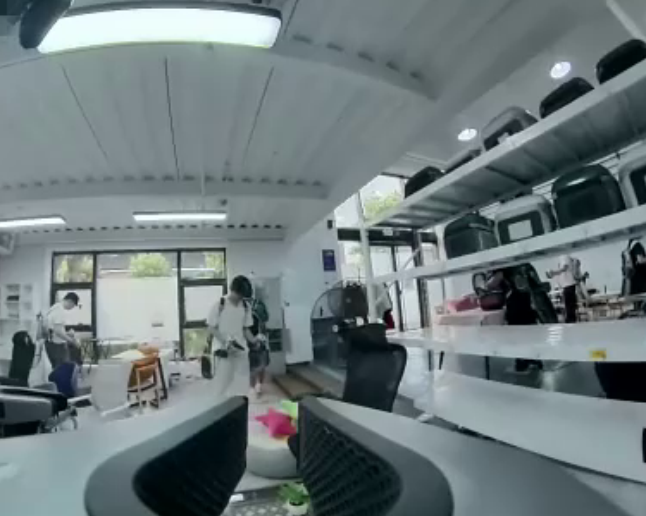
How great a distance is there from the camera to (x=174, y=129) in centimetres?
191.6

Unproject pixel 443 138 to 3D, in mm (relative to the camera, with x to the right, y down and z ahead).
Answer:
(3097, -2977, 6130)

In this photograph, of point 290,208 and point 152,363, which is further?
point 290,208

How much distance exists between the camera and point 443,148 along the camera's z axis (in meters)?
6.634

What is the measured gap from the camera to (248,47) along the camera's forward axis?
1181mm

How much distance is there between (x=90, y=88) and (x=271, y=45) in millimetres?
1392

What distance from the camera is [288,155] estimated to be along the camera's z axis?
8.848 feet

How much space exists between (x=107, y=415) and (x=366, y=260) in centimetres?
228.6

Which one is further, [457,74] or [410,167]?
[410,167]

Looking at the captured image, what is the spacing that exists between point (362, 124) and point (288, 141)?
0.734m

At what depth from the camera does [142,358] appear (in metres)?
2.349

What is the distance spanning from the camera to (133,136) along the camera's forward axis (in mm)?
1819

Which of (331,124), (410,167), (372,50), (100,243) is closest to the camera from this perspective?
(372,50)

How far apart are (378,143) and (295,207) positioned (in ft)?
6.367

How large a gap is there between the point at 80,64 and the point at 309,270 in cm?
467.9

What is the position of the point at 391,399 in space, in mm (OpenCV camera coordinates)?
(420, 807, 1381)

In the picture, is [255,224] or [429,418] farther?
[255,224]

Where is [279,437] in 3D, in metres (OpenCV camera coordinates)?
(-0.296, 1.448, 1.787)

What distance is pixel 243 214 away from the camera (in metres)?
4.130

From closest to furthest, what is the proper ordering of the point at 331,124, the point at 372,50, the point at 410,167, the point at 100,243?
the point at 372,50 < the point at 331,124 < the point at 100,243 < the point at 410,167

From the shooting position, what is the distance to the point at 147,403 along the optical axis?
2744 mm

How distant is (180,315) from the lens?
4185 millimetres

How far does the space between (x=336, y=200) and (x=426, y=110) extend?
1673 mm
